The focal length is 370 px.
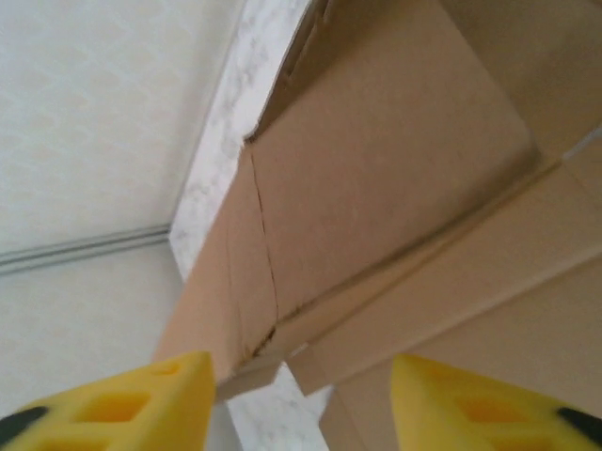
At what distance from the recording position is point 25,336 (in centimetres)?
64.4

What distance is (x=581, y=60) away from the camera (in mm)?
164

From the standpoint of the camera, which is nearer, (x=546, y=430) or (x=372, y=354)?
(x=546, y=430)

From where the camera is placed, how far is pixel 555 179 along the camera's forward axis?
0.182 meters

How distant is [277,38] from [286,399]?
0.420 meters

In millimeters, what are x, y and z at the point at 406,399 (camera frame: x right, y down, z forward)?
(23, 37, 80)

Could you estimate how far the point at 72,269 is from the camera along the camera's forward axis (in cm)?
72.7

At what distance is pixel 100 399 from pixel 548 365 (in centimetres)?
22.2

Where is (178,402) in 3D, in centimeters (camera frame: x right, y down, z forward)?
(-2.3, 3.3, 6.9)

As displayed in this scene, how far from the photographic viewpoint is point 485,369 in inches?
9.17

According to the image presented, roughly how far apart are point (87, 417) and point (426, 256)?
0.743 feet

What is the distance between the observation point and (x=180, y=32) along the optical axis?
1.332 feet

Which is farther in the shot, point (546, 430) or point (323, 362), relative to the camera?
point (323, 362)

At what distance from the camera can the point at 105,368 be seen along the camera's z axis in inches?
26.51

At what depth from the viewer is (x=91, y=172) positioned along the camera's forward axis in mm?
554

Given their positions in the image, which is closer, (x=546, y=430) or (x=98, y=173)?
(x=546, y=430)

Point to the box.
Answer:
[376,188]

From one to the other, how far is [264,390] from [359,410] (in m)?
0.215
